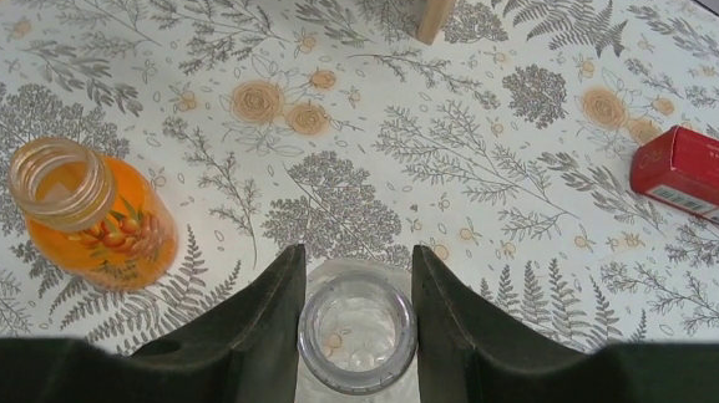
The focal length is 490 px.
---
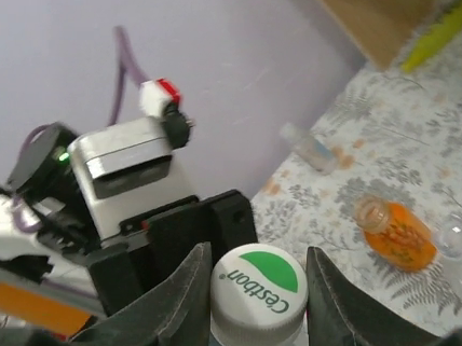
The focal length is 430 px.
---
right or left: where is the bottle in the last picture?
right
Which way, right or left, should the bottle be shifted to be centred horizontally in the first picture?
right
